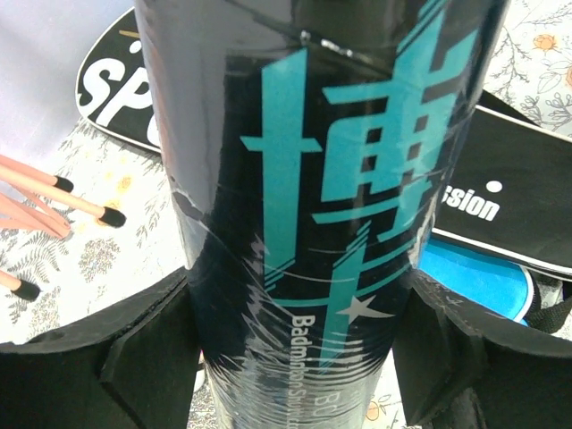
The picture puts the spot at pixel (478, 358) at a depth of 6.6 cm.
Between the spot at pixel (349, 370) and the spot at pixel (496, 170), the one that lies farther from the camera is the spot at pixel (496, 170).
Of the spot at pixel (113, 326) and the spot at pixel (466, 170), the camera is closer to the spot at pixel (113, 326).
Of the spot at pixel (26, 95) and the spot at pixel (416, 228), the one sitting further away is the spot at pixel (26, 95).
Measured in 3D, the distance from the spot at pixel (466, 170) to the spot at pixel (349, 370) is 23.9 cm.
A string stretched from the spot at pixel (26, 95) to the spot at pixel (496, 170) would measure 61.0 cm.
